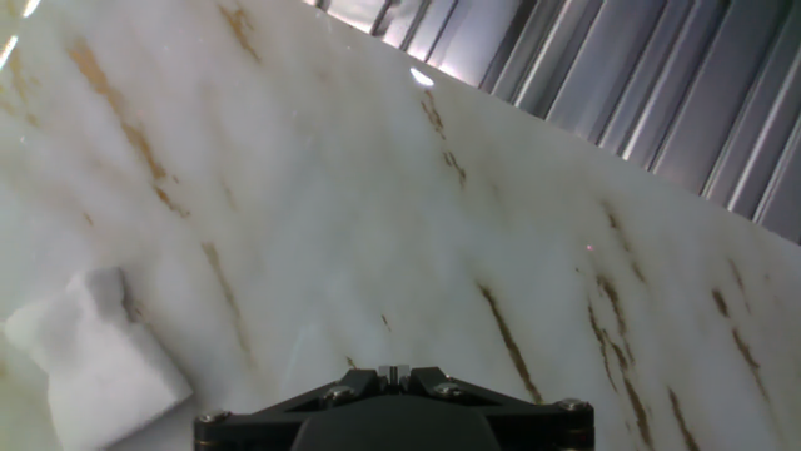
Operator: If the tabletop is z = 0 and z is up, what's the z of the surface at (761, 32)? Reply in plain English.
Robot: It's 0 mm up.
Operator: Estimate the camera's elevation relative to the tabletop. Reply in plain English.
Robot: The camera is at 365 mm.
